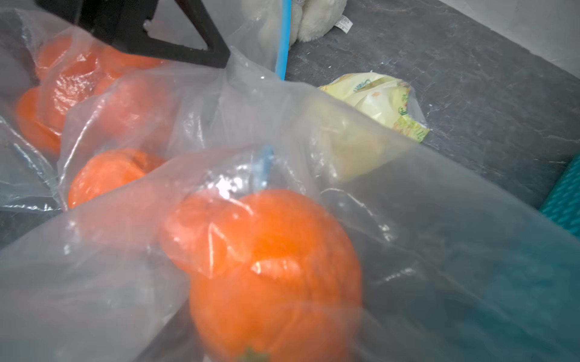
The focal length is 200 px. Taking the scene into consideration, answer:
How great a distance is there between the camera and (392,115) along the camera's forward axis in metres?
0.19

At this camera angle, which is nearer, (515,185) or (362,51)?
(515,185)

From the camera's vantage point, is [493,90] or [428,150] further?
[493,90]

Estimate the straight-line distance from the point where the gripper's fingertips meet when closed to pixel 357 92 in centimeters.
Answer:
18.3

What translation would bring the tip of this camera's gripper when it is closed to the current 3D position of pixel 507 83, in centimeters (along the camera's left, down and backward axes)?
(-30.3, -17.3, -17.7)

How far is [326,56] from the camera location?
288mm

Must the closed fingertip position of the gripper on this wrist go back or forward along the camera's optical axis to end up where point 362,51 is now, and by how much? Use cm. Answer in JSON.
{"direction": "forward", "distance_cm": 19.7}

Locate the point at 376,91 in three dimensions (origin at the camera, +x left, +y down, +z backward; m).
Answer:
(-0.092, -0.081, -0.197)

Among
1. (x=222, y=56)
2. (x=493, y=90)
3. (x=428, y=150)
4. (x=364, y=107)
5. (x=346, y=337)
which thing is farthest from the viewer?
(x=493, y=90)

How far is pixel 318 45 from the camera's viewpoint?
0.975ft

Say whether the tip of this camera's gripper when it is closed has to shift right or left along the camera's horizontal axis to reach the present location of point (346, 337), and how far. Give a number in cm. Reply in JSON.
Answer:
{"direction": "right", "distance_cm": 2.1}

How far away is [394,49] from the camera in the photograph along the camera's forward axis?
0.968ft

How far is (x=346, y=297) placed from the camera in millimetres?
92

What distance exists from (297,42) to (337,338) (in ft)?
1.09

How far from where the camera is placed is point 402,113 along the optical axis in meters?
0.20

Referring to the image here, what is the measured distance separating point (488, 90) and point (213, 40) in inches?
13.53

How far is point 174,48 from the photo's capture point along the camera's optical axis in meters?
0.14

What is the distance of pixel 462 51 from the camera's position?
295mm

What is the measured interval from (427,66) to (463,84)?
0.05 metres

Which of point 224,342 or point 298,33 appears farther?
point 298,33

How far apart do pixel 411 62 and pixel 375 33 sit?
7.1 centimetres

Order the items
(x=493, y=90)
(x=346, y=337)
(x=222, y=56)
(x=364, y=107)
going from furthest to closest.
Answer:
(x=493, y=90)
(x=364, y=107)
(x=222, y=56)
(x=346, y=337)

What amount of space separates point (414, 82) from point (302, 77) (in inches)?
5.92

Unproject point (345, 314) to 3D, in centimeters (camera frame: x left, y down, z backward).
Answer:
(-2.3, 4.5, -7.4)

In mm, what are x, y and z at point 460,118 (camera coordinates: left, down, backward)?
(-220, -72, -249)

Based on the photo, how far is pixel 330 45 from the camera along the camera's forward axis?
0.978ft

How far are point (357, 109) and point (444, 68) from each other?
0.631ft
